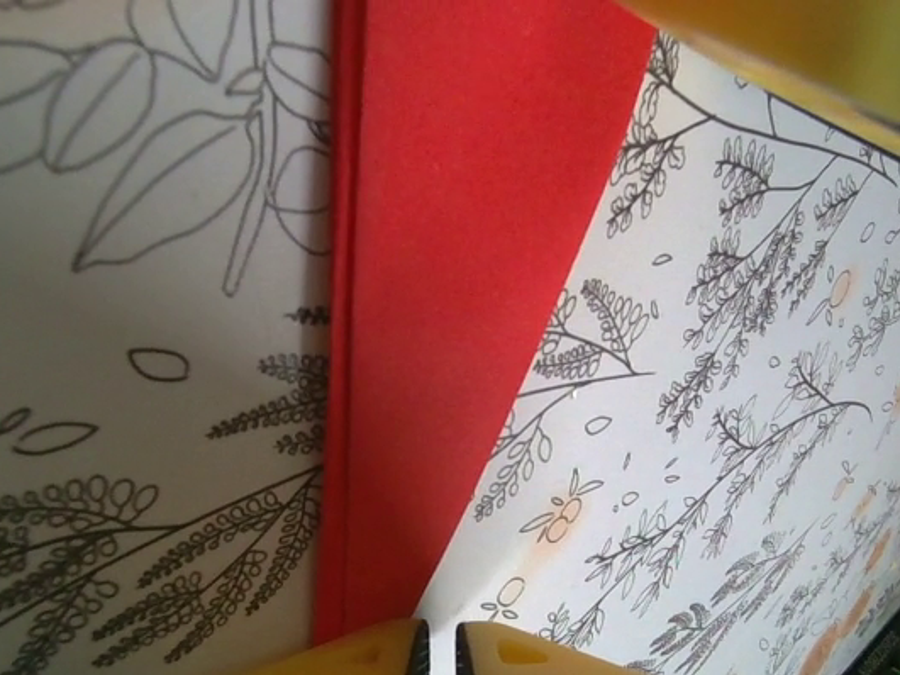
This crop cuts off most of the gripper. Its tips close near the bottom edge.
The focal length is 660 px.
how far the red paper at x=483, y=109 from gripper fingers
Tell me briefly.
Close to 70 mm.
